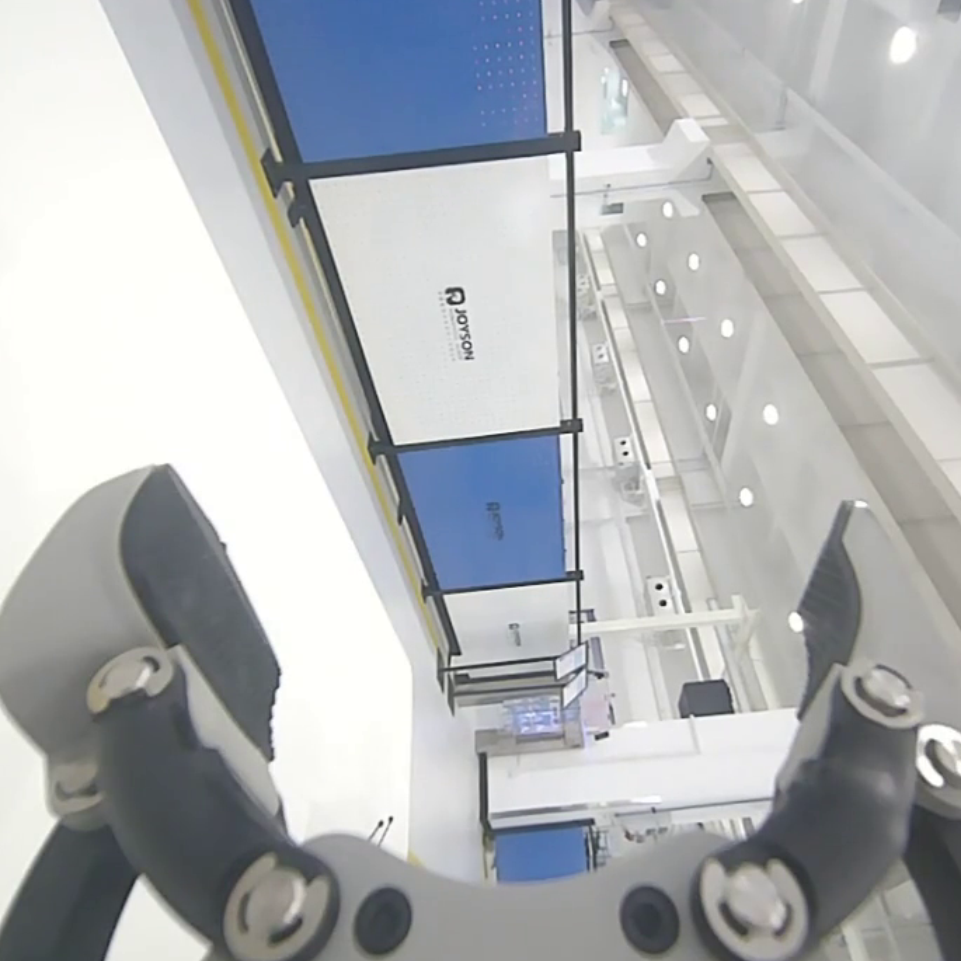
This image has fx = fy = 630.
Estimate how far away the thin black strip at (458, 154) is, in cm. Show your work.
Physical span ~ 98.6 cm
Endpoints: (283, 176), (581, 139)
Apparent span = sqrt((581 - 283)**2 + (176 - 139)**2) = 300 px
Distance from the camera = focal length * physical span / apparent span = 630 * 98.6 / 300 = 207.1 cm
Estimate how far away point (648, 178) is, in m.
5.065
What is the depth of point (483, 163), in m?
2.059
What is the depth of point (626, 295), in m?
6.495
